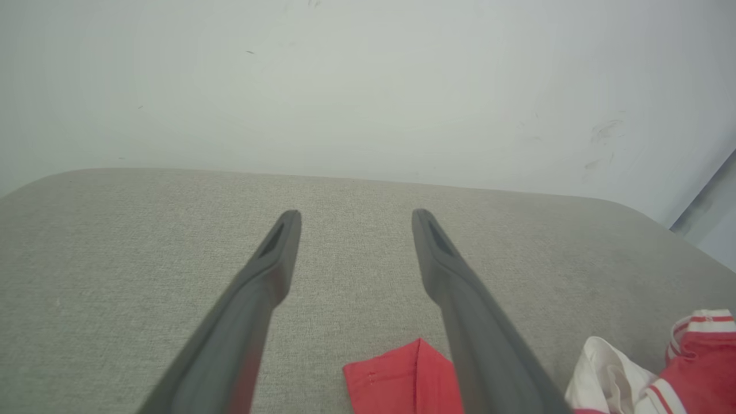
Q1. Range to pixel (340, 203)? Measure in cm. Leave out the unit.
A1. 39.3

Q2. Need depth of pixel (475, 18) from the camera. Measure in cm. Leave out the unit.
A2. 52.3

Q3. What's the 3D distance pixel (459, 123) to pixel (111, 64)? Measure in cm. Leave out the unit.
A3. 67.5

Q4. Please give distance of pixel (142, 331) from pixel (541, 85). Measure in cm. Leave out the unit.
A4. 76.9

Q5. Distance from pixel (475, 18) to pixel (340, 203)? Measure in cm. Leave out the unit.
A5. 44.4

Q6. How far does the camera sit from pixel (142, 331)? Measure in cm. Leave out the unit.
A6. 20.4

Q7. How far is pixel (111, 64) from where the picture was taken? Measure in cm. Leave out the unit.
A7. 47.5

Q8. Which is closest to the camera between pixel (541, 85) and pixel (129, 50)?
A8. pixel (129, 50)

